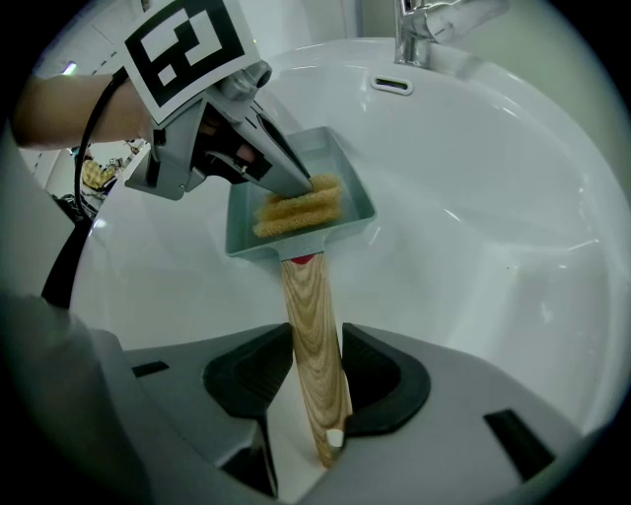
**Question:** What depth would a depth sensor at the camera report for pixel (269, 133)? (in inches)
**Answer:** 5.0 inches

**Question:** What depth would a depth sensor at the camera report for pixel (234, 258)? (in inches)
**Answer:** 6.9 inches

**Question:** What depth would a depth sensor at the camera report for pixel (281, 357)? (in inches)
**Answer:** 3.5 inches

**Question:** What depth would a depth sensor at the camera report for pixel (366, 199)? (in inches)
**Answer:** 5.8 inches

**Question:** What depth would a depth sensor at the camera report for pixel (406, 299)? (in inches)
**Answer:** 5.0 inches

**Question:** What depth would a depth sensor at the camera report for pixel (270, 120)? (in inches)
**Answer:** 4.7 inches

**Question:** Guess how far pixel (412, 345) is from the lens. (in inches)
**Answer:** 2.5 inches

